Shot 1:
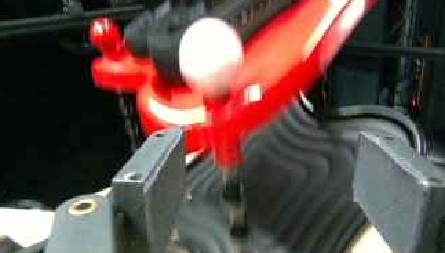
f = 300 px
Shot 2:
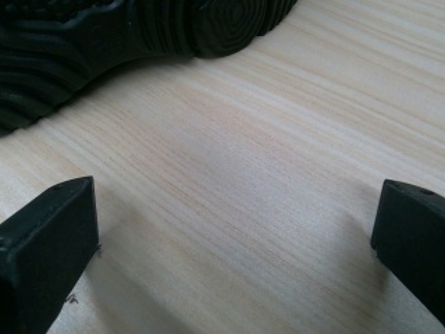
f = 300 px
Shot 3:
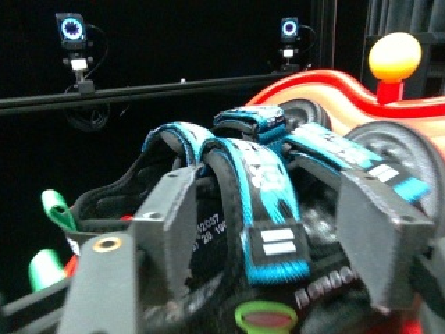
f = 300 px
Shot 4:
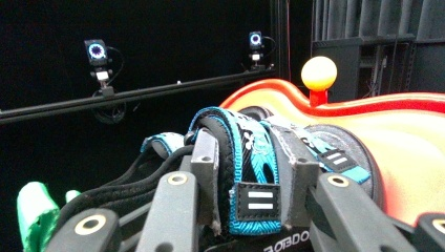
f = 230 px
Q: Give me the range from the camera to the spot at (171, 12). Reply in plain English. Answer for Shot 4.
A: The spot at (171, 12) appears at a camera distance of 44.0 in.
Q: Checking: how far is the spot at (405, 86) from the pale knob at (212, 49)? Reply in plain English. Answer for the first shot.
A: A string stretched from the spot at (405, 86) to the pale knob at (212, 49) would measure 75.7 in.
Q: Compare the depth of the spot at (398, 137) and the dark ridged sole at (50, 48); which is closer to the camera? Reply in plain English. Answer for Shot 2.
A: Between the spot at (398, 137) and the dark ridged sole at (50, 48), the one more in the foreground is the dark ridged sole at (50, 48).
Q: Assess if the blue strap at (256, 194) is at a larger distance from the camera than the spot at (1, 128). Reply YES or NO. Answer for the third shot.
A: NO
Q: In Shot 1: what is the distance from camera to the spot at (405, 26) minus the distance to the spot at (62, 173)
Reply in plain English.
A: Seen from the camera, the spot at (405, 26) lies further off than the spot at (62, 173) by about 16.2 in.
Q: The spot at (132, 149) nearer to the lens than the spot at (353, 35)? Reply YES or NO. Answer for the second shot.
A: YES
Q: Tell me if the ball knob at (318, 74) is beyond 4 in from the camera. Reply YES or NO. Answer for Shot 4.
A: YES
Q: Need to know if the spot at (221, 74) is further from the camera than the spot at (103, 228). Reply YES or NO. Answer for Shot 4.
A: YES
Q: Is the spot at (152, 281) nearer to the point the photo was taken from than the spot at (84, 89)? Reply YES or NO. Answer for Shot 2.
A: YES
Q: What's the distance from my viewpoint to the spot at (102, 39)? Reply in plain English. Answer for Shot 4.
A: The spot at (102, 39) sits 39.8 in from the camera.
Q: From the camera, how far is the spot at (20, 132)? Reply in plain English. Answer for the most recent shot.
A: The image puts the spot at (20, 132) at a depth of 36.5 in.
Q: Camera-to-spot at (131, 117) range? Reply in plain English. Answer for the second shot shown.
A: Along the camera's viewing axis, the spot at (131, 117) is 4.8 in out.
